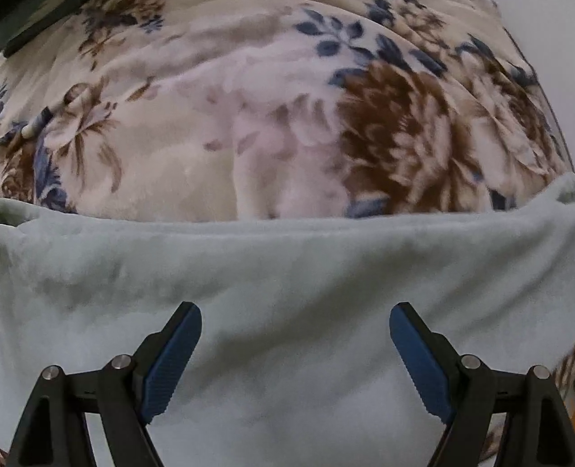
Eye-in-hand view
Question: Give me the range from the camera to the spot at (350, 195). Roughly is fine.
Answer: The spot at (350, 195) sits about 0.18 m away.

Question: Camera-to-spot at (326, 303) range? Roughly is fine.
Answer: About 0.13 m from the camera.

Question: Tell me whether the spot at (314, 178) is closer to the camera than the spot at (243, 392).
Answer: nope

